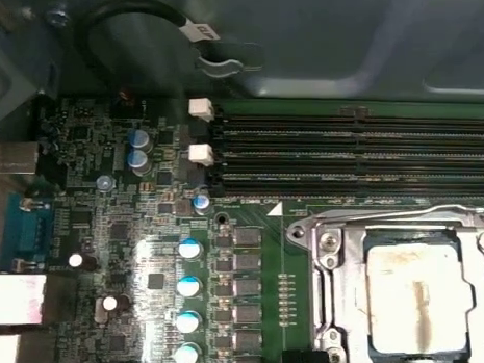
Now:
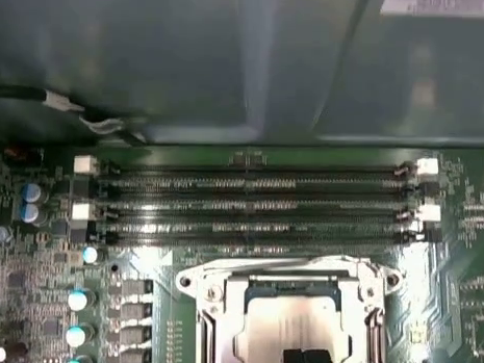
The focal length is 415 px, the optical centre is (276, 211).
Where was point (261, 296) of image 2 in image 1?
[381, 245]
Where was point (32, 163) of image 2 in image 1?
[136, 113]
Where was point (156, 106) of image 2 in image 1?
[284, 42]
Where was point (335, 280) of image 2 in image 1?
[452, 230]
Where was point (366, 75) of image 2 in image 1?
out of view
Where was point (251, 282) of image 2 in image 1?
[368, 231]
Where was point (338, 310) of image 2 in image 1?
[459, 260]
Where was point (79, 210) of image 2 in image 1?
[197, 151]
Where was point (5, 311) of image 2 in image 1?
[107, 263]
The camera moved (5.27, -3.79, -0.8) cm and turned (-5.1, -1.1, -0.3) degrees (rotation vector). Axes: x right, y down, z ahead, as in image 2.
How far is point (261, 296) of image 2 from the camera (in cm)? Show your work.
Match in image 1: (381, 245)
Lens distortion: small
Corrected for the turn = (381, 245) rotated by (5.1, 1.1, 0.3) degrees = (389, 209)
Shift in x = 389 - 261 = 128 px
Pixels from centre = 389 - 276 = 113 px
Depth = (focal length × move right - pixels from centre × move ahead) / shift = (415 × 5.27 - 113 × (-0.8)) / 128 = (2187.05 - (-90.4)) / 128 = 2277.45 / 128 = 17.8 cm
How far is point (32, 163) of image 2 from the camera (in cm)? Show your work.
Match in image 1: (136, 113)
Lens distortion: small
Corrected for the turn = (136, 113) rotated by (5.1, 1.1, 0.3) degrees = (142, 73)
Shift in x = 142 - 32 = 110 px
Pixels from centre = 142 - 276 = -134 px
Depth = (focal length × move right - pixels from centre × move ahead) / shift = (415 × 5.27 - (-134) × (-0.8)) / 110 = (2187.05 - 107.2) / 110 = 2079.85 / 110 = 18.9 cm
